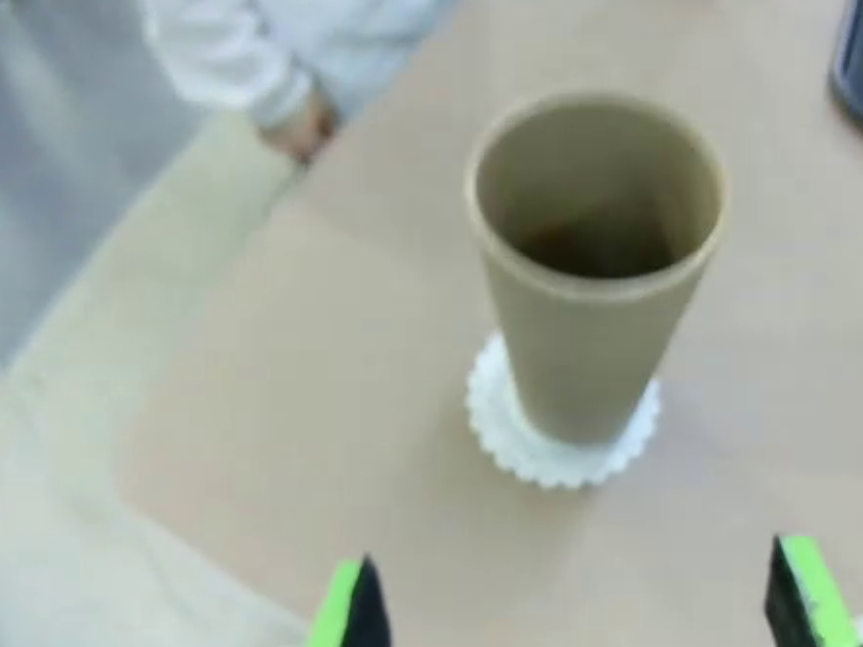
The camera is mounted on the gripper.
Input: Estimate the physical length of the tan cup at <595, 191> from the picture. Report lengths in centimetres. Reply in plain English.
Output: It measures roughly 11.8 cm.
Input: Can you tell whether the tan cup at <595, 191> is broader than 5.5 cm? Yes or no?
Output: yes
Input: ok so the tan cup at <595, 191> and the white lacy coaster at <539, 459>, which one is further away from the camera in this shot
Reply in plain English.
Output: I think the white lacy coaster.
